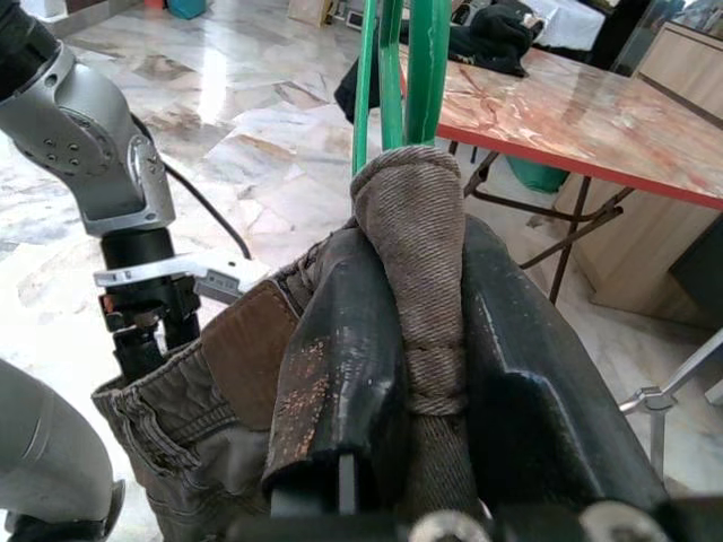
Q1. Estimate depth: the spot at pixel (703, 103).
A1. The spot at pixel (703, 103) sits about 130.0 cm away.

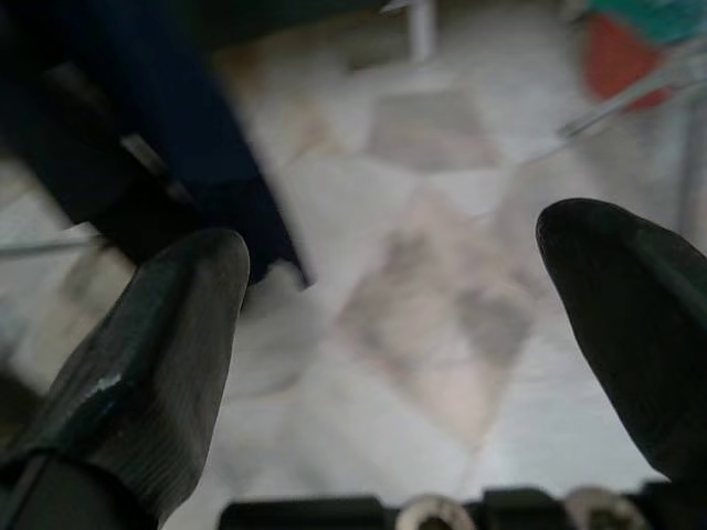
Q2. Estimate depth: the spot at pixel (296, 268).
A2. The spot at pixel (296, 268) sits about 69.7 cm away.

